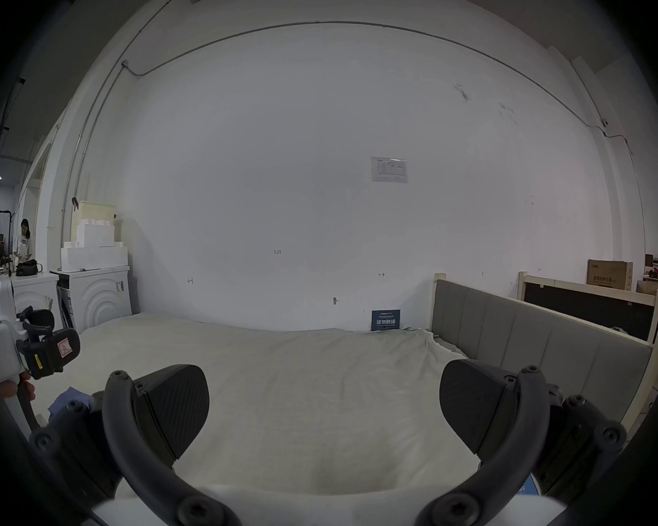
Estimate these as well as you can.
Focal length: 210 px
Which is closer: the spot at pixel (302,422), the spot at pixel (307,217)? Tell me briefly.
the spot at pixel (302,422)
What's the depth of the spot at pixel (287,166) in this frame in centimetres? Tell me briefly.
Depth: 119.0 cm.
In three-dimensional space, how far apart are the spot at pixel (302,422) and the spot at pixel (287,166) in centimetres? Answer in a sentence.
It comes to 127.2 cm.
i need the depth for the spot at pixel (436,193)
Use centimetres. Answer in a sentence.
It's about 118.4 cm away.
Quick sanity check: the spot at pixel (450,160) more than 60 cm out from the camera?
yes
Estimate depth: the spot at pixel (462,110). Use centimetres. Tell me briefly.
113.5 cm from the camera.
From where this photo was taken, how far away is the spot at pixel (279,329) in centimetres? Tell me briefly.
124.0 cm, roughly.
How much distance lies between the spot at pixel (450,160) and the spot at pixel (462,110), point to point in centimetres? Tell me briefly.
Best guess: 54.8 cm.
